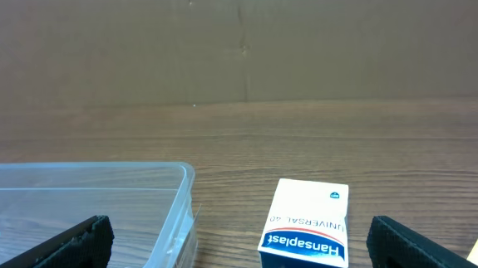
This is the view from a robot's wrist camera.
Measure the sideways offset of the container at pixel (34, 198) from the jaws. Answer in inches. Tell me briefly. 9.6 in left.
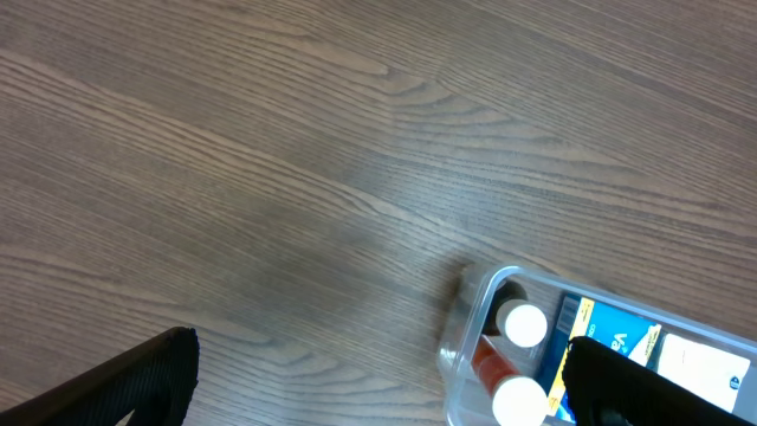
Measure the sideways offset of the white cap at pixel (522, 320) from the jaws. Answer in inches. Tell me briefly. 3.8 in right.
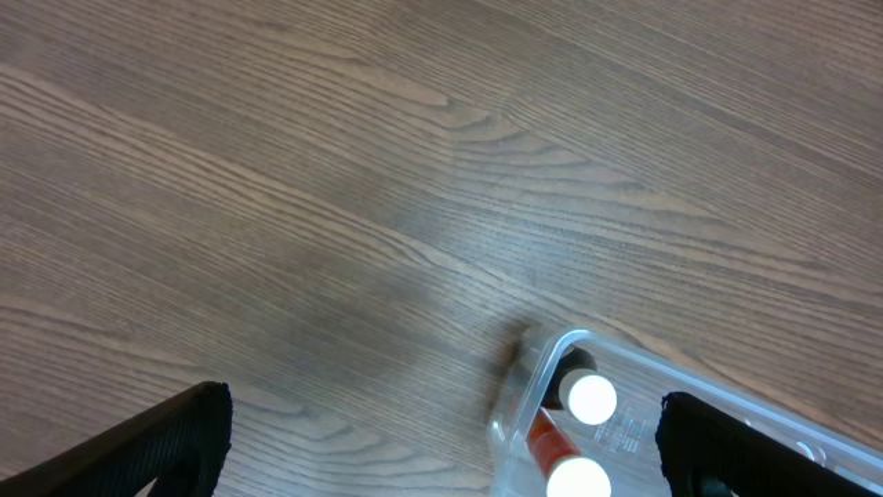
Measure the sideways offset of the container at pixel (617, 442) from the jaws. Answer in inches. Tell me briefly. 5.9 in right.
